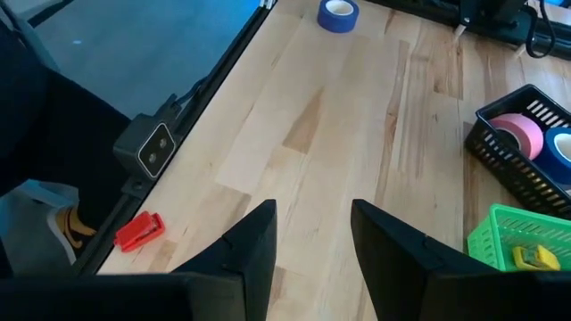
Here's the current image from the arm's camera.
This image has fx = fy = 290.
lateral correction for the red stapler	left
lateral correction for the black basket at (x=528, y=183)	right
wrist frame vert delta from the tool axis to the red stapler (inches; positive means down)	3
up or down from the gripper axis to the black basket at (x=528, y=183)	down
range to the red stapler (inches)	10
